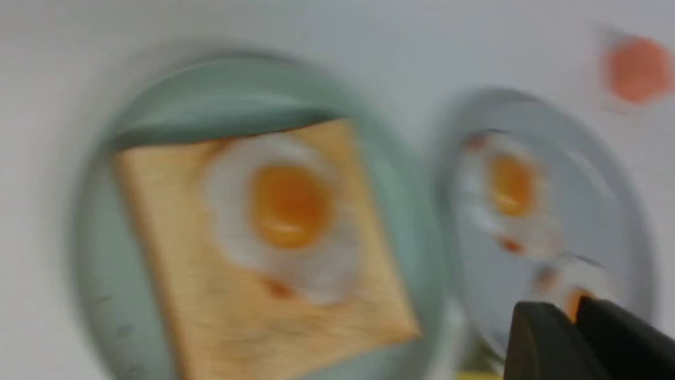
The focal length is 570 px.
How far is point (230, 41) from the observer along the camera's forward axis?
29.3 cm

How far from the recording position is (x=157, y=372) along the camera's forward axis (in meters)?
0.234

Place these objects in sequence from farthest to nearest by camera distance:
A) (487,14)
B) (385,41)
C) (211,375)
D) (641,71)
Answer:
(641,71) → (487,14) → (385,41) → (211,375)

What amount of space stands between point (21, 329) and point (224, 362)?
0.252ft

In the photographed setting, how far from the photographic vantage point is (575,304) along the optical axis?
1.214 ft

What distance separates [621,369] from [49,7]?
257 millimetres

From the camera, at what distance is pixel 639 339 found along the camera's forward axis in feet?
0.322

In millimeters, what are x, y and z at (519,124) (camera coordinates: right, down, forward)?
(121, -43, 382)

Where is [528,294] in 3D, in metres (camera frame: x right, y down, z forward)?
(0.119, 0.065, 0.357)

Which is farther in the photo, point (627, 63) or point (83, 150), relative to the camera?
point (627, 63)

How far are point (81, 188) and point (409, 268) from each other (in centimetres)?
16.9

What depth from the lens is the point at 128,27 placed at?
0.879 feet

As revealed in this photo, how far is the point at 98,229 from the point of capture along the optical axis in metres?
0.236

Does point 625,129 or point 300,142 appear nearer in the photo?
point 300,142

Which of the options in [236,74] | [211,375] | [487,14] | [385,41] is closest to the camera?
[211,375]

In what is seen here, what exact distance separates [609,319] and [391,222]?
0.211 meters

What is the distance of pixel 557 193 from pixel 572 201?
16 mm

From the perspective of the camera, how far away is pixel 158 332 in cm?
23.8

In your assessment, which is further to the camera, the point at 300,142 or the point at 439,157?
the point at 439,157

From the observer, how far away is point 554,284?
367mm

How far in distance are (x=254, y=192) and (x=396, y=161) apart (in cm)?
9.2

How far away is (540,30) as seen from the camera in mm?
431

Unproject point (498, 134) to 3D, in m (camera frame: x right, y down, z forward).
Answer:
(0.104, -0.036, 0.371)
